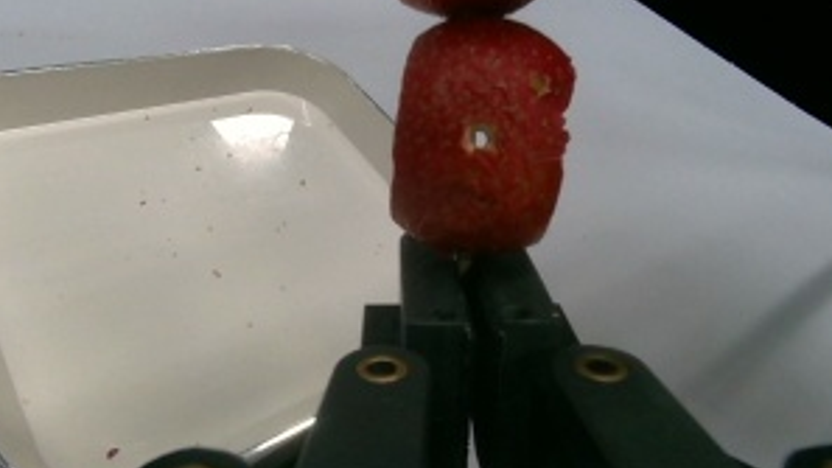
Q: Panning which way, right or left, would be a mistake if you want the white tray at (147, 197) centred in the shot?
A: right
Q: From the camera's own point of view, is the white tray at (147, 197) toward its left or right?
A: left
